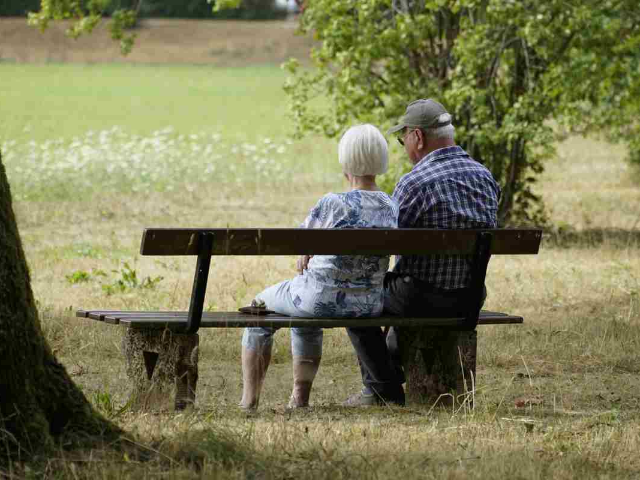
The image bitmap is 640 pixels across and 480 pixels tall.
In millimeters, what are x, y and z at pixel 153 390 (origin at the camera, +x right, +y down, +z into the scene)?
(-727, 660, 10271)

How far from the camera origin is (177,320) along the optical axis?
10.3m

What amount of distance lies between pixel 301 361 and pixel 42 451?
3143 mm

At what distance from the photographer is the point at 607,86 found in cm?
2471

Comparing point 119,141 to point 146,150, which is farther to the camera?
point 119,141

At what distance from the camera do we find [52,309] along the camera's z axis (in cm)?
1681

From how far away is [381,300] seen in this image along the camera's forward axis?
1098 cm

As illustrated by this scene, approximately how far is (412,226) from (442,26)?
1428 cm

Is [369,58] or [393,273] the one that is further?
[369,58]

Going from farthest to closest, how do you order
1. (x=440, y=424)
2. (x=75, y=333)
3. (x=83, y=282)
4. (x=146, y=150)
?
(x=146, y=150) → (x=83, y=282) → (x=75, y=333) → (x=440, y=424)

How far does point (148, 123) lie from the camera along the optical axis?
74.7 metres

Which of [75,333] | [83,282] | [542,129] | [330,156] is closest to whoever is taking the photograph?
[75,333]

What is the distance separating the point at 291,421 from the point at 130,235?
18.7m

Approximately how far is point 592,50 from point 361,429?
50.5 feet

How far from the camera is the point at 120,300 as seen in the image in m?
17.5

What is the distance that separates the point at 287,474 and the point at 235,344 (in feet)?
23.9

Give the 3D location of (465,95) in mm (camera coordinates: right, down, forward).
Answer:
(1408, -1399, 22676)

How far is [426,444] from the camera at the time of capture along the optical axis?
8.99m

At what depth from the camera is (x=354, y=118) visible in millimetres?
25579

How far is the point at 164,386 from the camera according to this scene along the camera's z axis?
33.6ft

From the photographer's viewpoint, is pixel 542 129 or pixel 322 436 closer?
pixel 322 436

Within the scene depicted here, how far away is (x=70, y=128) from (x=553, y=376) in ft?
183

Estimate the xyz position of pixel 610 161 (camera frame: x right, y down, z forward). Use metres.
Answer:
(6.48, -1.76, 52.33)
